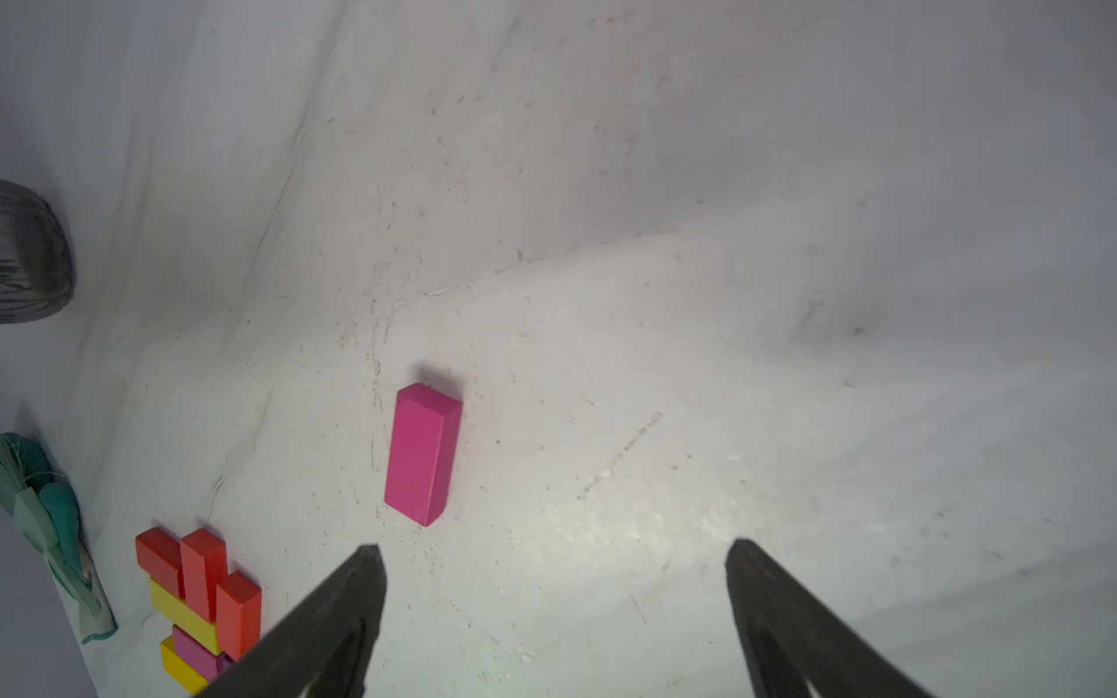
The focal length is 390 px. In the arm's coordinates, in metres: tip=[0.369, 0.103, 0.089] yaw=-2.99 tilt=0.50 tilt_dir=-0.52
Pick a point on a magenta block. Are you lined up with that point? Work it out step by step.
Magenta block: pixel (428, 413)
Where the gripper would land: (624, 444)
Offset right in the image: about -0.087 m
Offset up in the image: about 0.005 m
Image right, in the arm's axes = (cos(yaw), sin(yaw)) = (cos(-2.99), sin(-2.99)) = (-0.989, -0.151)
Image up, in the arm's axes = (-sin(yaw), cos(yaw)) = (0.151, -0.989)
Move = offset right * image right + offset up * image up = -0.087 * (-0.989, -0.151) + 0.005 * (0.151, -0.989) = (0.087, 0.008) m
Target = tip + move = (0.369, 0.103) + (0.087, 0.008) = (0.456, 0.111) m
Distance to move = sqrt(0.087^2 + 0.008^2) = 0.087 m
Lined up (within 0.02 m)? 0.087 >= 0.02, so no
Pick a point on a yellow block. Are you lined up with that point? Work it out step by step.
Yellow block: pixel (176, 612)
Where the gripper would land: (624, 444)
Offset right in the image: about -0.363 m
Offset up in the image: about -0.195 m
Image right, in the arm's axes = (cos(yaw), sin(yaw)) = (cos(-2.99), sin(-2.99)) = (-0.989, -0.151)
Image up, in the arm's axes = (-sin(yaw), cos(yaw)) = (0.151, -0.989)
Move = offset right * image right + offset up * image up = -0.363 * (-0.989, -0.151) + (-0.195) * (0.151, -0.989) = (0.330, 0.248) m
Target = tip + move = (0.369, 0.103) + (0.330, 0.248) = (0.699, 0.351) m
Distance to move = sqrt(0.330^2 + 0.248^2) = 0.413 m
Lined up (within 0.02 m)? 0.413 >= 0.02, so no
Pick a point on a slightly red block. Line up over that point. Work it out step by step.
Slightly red block: pixel (157, 548)
Where the gripper would land: (624, 444)
Offset right in the image: about -0.379 m
Offset up in the image: about -0.145 m
Image right, in the arm's axes = (cos(yaw), sin(yaw)) = (cos(-2.99), sin(-2.99)) = (-0.989, -0.151)
Image up, in the arm's axes = (-sin(yaw), cos(yaw)) = (0.151, -0.989)
Move = offset right * image right + offset up * image up = -0.379 * (-0.989, -0.151) + (-0.145) * (0.151, -0.989) = (0.353, 0.201) m
Target = tip + move = (0.369, 0.103) + (0.353, 0.201) = (0.722, 0.304) m
Distance to move = sqrt(0.353^2 + 0.201^2) = 0.406 m
Already lined up (within 0.02 m)? 0.406 >= 0.02, so no
